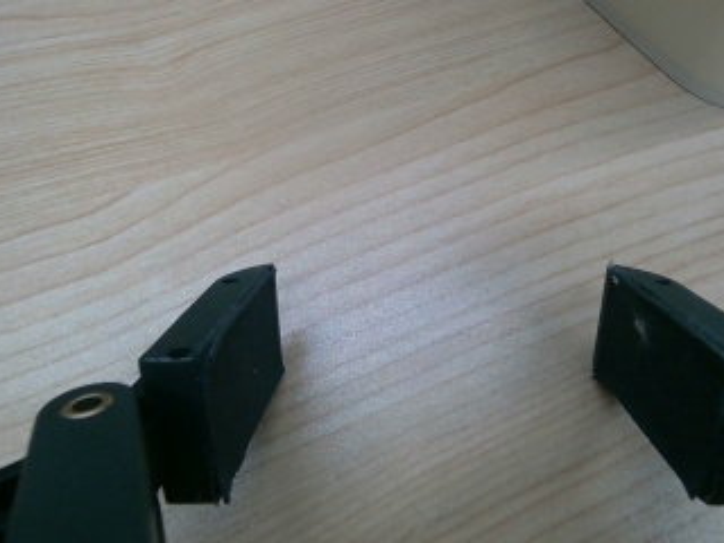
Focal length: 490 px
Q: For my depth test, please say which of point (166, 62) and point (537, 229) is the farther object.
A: point (166, 62)
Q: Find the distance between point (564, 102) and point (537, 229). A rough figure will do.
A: 47 mm
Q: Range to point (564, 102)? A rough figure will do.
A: 141 mm
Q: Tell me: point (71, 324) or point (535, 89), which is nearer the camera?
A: point (71, 324)
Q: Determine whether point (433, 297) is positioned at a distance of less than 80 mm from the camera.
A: no
